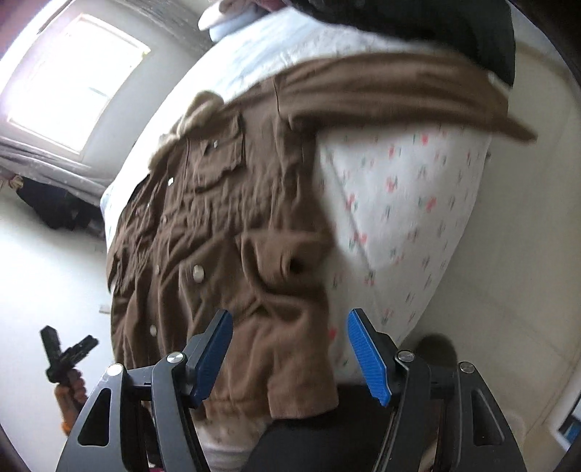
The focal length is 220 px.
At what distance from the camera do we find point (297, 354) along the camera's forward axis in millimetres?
159

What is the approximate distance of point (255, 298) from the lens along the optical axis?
196 millimetres

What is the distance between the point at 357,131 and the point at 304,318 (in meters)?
0.19

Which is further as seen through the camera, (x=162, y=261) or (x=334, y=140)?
(x=162, y=261)

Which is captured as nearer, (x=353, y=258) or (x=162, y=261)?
(x=353, y=258)

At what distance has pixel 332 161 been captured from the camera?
0.22m

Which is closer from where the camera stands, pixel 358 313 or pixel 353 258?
pixel 358 313

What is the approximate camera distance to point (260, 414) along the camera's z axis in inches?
6.26

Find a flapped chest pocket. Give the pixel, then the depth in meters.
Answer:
(217, 153), 0.321 meters

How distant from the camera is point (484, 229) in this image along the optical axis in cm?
15.4

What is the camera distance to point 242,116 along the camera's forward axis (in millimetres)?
314

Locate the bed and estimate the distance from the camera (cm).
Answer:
[417, 203], 16.4 cm

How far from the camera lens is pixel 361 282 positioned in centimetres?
17.9

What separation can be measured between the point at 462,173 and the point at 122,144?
262.7 cm

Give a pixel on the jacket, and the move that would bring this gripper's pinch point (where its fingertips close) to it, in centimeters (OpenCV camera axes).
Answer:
(225, 225), offset (-7.5, -6.5, 11.4)

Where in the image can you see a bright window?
(73,76)

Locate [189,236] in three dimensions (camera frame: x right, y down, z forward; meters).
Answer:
(-0.140, -0.020, 0.283)

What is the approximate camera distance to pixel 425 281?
16.1 centimetres

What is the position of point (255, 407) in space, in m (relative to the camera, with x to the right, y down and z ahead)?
(-0.032, 0.135, 0.159)

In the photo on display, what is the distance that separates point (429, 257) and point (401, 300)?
0.04 meters

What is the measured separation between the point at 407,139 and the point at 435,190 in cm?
6.0
